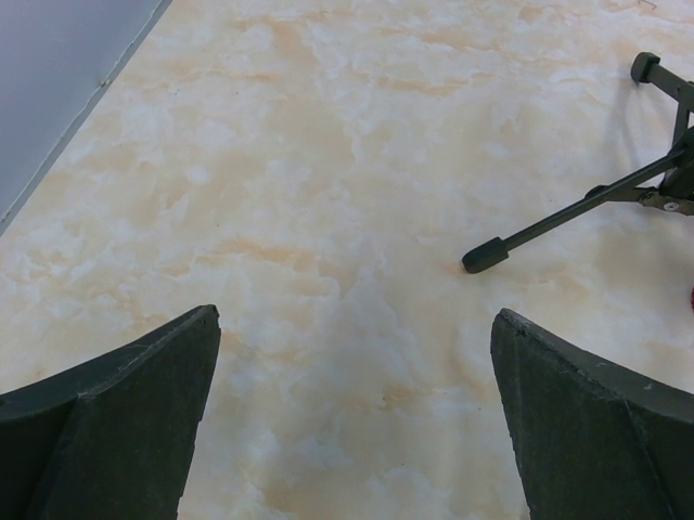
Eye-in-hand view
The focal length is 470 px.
1. what's the real distance the spot at (371, 213) to the spot at (666, 369)
Report lengths in mm.
159
2. Measure how far the spot at (380, 166) and the spot at (488, 161) are from each other. Report lengths in mm.
63
3. distance from camera to the spot at (606, 390) (mm)?
82
4. distance camera the spot at (488, 161)
Report lengths in mm.
271
5. What depth does the camera see the spot at (380, 166) at (mm)?
272
6. Need depth of the spot at (666, 369) from the camera. Report lengths in mm.
211
7. how far away is the spot at (131, 167) from the camera in this shot
Report lengths in mm.
277
8. The spot at (371, 213) vs the spot at (557, 356): is the first one nearer the camera? True or false?
false
